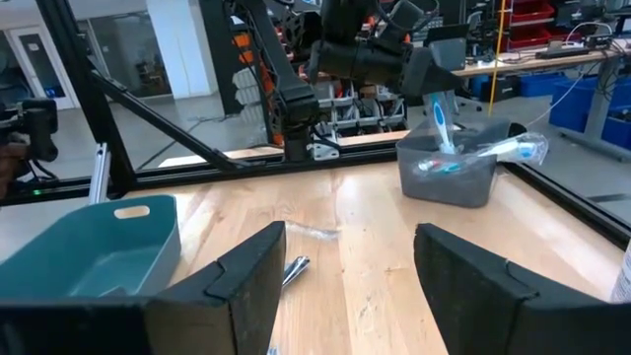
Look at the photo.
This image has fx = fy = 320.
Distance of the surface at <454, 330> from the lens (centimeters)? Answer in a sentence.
It's about 7.9 cm away.
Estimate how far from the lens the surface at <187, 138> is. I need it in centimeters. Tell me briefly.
Approximately 61.9 cm.
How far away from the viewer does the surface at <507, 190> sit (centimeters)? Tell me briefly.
Roughly 48.1 cm from the viewpoint.
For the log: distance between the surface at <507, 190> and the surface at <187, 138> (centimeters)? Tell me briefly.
Looks like 56.6 cm.
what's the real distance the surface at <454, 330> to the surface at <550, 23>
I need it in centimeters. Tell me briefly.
Looks like 470.2 cm.
